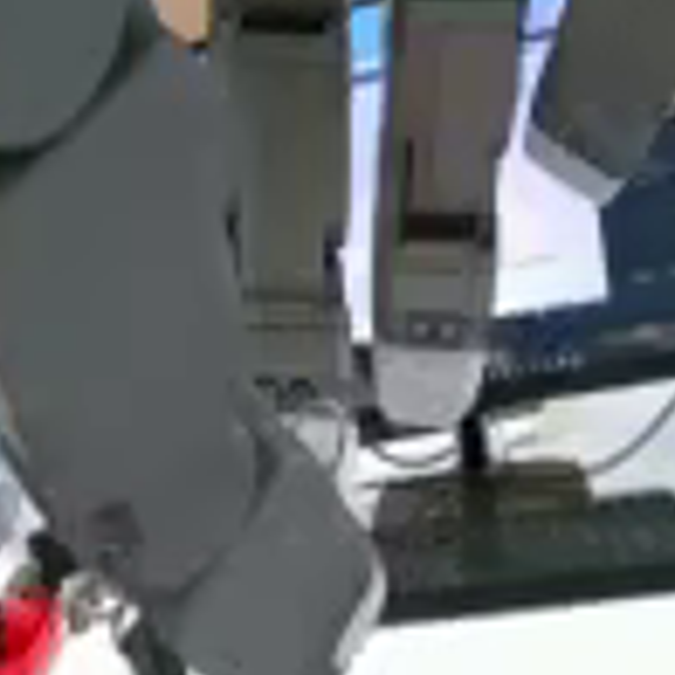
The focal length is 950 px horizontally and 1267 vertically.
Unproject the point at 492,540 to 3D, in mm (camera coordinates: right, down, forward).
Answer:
(126, 126, 793)

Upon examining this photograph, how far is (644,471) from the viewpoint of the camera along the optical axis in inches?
37.64

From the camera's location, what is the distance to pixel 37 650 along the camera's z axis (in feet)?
2.305

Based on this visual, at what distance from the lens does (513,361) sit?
0.903 meters

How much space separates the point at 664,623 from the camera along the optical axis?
64.2 centimetres

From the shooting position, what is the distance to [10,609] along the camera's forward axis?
0.751m

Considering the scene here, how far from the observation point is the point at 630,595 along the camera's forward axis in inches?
27.07

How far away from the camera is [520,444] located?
3.577 feet

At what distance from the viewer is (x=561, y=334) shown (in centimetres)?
89.9

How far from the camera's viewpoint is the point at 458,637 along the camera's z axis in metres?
0.676

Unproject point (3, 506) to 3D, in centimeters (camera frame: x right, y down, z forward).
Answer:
(-34.1, 13.0, 93.8)
